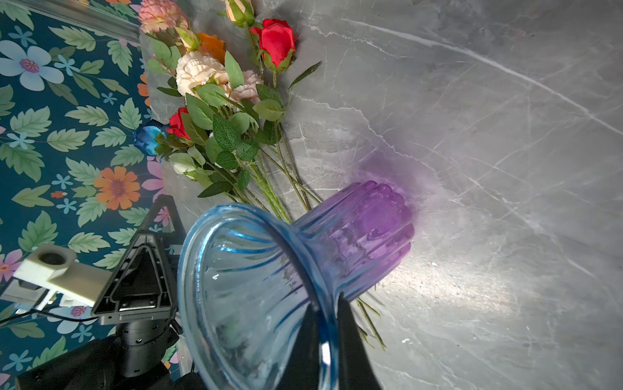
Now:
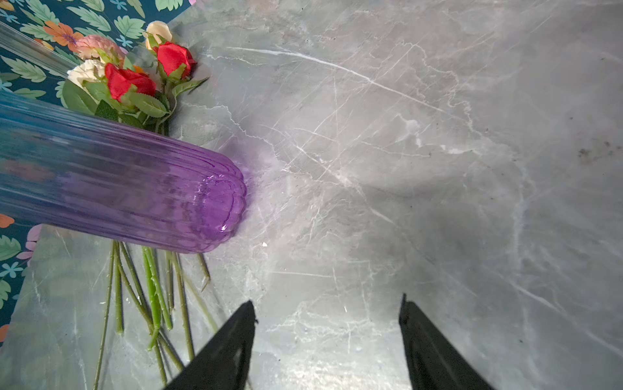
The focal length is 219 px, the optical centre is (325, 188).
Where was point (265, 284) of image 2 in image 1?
[438, 294]
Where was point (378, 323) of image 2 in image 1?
[562, 343]
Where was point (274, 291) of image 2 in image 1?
[449, 301]
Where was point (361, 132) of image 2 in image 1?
[565, 179]
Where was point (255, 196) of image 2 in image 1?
[417, 219]
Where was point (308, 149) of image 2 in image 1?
[486, 184]
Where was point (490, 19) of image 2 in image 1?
out of view
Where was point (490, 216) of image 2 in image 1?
out of view
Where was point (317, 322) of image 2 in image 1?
[496, 330]
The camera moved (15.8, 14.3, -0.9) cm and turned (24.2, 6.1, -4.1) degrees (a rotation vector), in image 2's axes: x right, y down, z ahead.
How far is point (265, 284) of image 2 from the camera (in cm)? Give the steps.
Same point in image 1: (438, 294)
Lens distortion: small
Corrected for the turn = (438, 294) rotated by (-24.2, -6.1, 4.1) degrees = (433, 448)
Disparity in x = 433 - 265 = 168 px
Pixels from centre = 433 - 325 = 108 px
Depth = (focal length * move right - pixels from centre * move ahead) / disparity = (219 * 15.8 - 108 * (-0.9)) / 168 = (3460.2 - (-97.2)) / 168 = 3557.4 / 168 = 21.2 cm
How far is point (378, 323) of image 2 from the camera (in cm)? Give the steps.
Same point in image 1: (562, 343)
Lens distortion: small, but non-square pixels can throw off triangulation
Depth: about 16.3 cm
